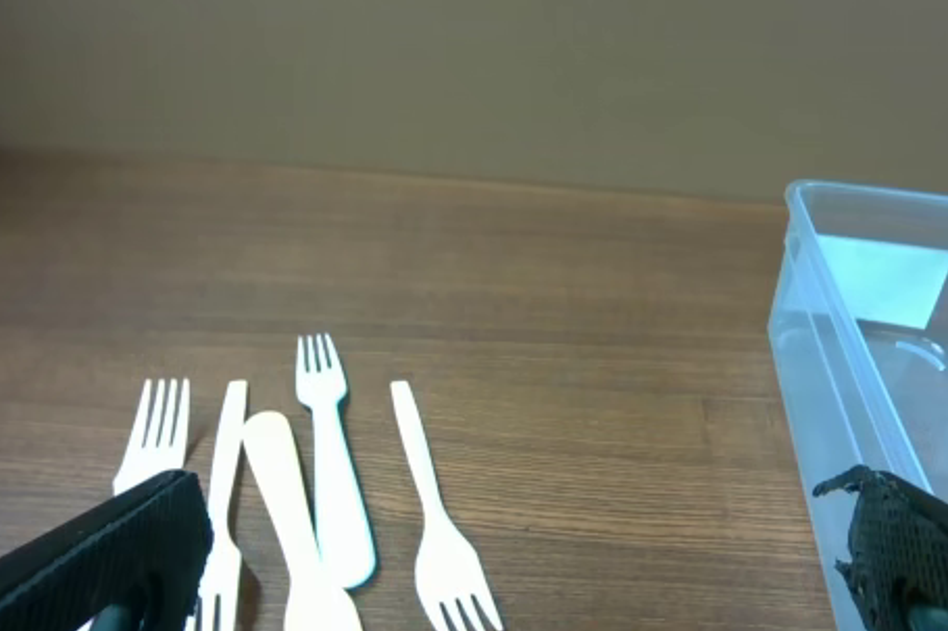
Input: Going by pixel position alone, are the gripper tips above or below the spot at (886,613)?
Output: above
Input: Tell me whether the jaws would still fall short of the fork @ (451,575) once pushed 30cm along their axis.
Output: no
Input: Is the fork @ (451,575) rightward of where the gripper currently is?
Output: no
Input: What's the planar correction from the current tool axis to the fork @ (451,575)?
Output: 3.2cm left and 15.8cm down
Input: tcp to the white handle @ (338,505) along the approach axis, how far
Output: 14.6cm
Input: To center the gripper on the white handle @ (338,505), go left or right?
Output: left
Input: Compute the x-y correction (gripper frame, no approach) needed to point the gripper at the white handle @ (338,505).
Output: 8.4cm left and 15.0cm down
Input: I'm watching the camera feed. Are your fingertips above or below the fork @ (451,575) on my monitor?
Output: above
